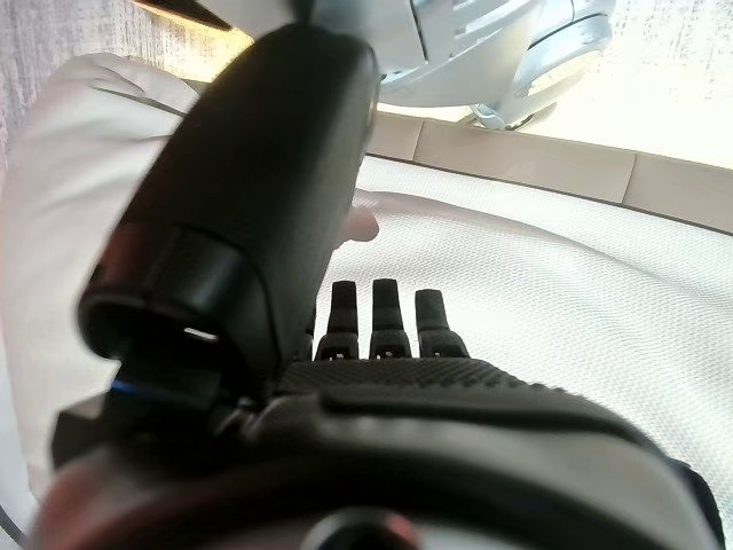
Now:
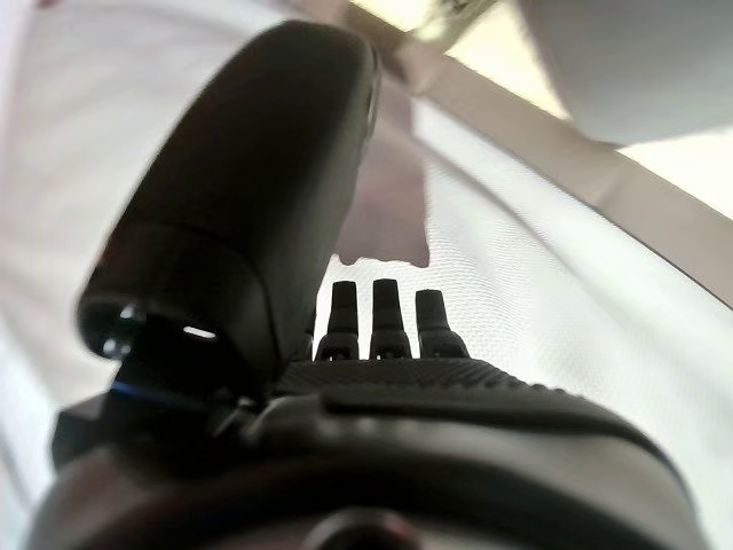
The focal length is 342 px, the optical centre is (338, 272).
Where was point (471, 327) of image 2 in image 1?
[601, 371]
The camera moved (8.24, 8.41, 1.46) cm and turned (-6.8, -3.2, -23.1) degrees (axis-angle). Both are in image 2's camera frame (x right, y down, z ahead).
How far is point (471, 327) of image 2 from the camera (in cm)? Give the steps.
Match in image 1: (601, 371)
Lens distortion: small
With the camera's turn undone = (601, 371) rotated by (6.8, 3.2, 23.1) degrees = (567, 430)
Parallax in y = 430 - 327 = 103 px
Pixels from centre = 430 - 272 = 158 px
Depth = (focal length * move down - pixels from centre * move ahead) / parallax = (342 * 8.41 - 158 * 1.46) / 103 = (2876.22 - 230.68) / 103 = 2645.54 / 103 = 25.7 cm
